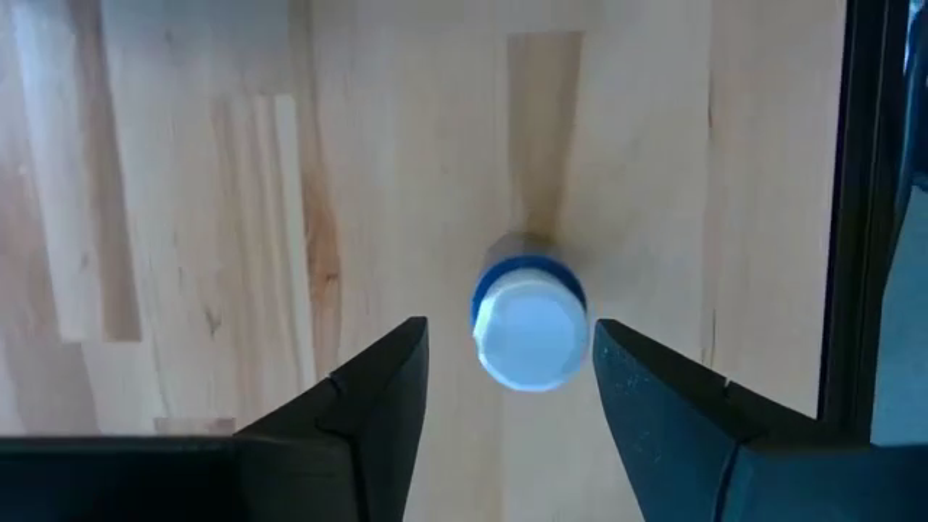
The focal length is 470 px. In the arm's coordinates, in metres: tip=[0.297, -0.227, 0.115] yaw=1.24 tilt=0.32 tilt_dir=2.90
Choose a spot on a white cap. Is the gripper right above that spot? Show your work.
White cap: at (532, 334)
Spot straight below the gripper: (509, 344)
Gap right in the picture ≈ 0.005 m
Gap up in the picture ≈ 0.003 m
Picture right, in the arm's axes = (cos(yaw), sin(yaw)) = (cos(1.24), sin(1.24)) = (0.325, 0.946)
Picture up, in the arm's axes = (-sin(yaw), cos(yaw)) = (-0.946, 0.325)
Move = gap right × picture right + gap up × picture up = 0.005 × (0.325, 0.946) + 0.003 × (-0.946, 0.325) = (-0.001, 0.006) m
New position = tip + move = (0.297, -0.227) + (-0.001, 0.006) = (0.296, -0.221) m
Length of the move = √((-0.001)² + 0.006²) = 0.006 m
Lined up (within 0.02 m)? 0.006 < 0.02, so yes
